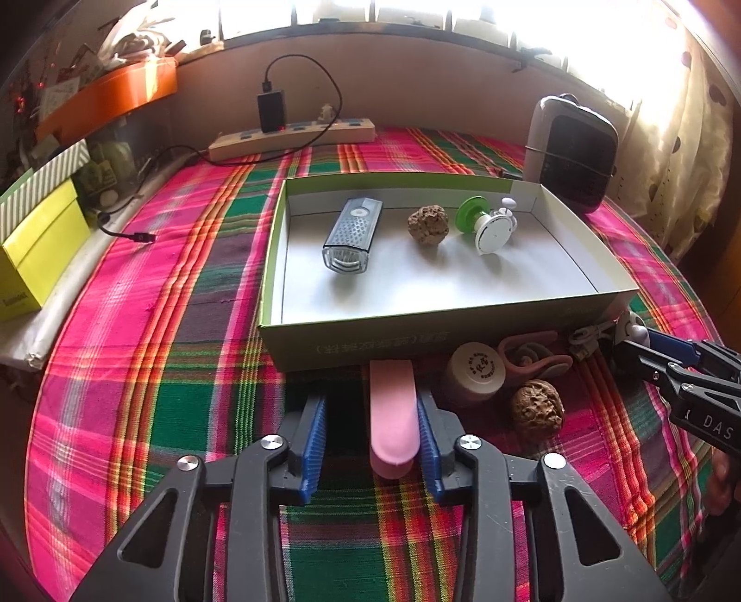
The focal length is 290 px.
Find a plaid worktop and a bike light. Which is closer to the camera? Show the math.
Plaid worktop: at (153, 369), depth ≈ 12.6 cm
Bike light: at (352, 236), depth ≈ 16.2 cm
Compare the depths: 12.6 < 16.2
Closer: plaid worktop
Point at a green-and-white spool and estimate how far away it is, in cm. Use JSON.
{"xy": [486, 224], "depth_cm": 17.1}
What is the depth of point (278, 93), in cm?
30.3
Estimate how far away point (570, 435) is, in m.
0.110
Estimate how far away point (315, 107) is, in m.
0.403
